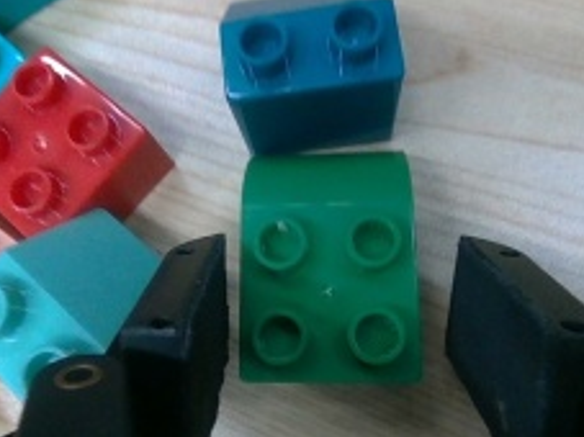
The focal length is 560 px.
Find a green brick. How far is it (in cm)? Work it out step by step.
Location: (328, 266)
Edges: (330, 155), (330, 381)
Size in pixels = 381 - 155 = 226 px
Real size ~ 3.8 cm
Depth = focal length * real size / size in pixels = 560 * 3.8 / 226 = 9.4 cm
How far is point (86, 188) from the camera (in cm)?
11.0
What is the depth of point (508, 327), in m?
0.08
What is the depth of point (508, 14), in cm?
12.6
